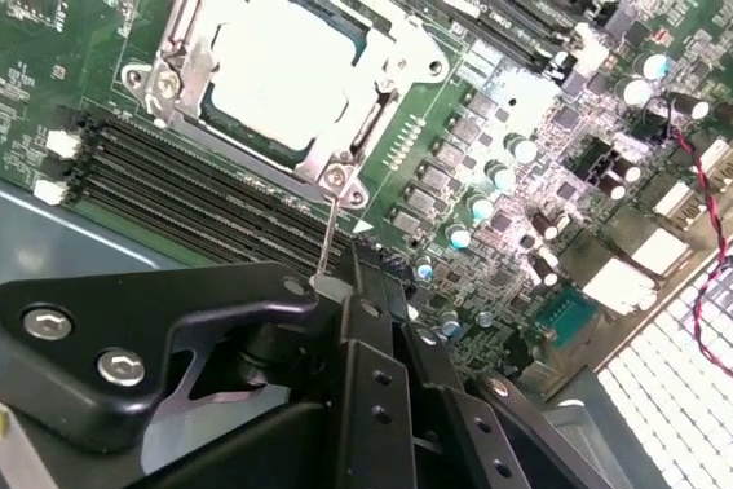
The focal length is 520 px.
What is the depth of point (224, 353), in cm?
10.7
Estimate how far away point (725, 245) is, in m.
0.162
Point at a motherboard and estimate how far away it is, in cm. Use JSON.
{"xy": [486, 141], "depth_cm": 19.3}
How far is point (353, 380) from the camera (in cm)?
8.7
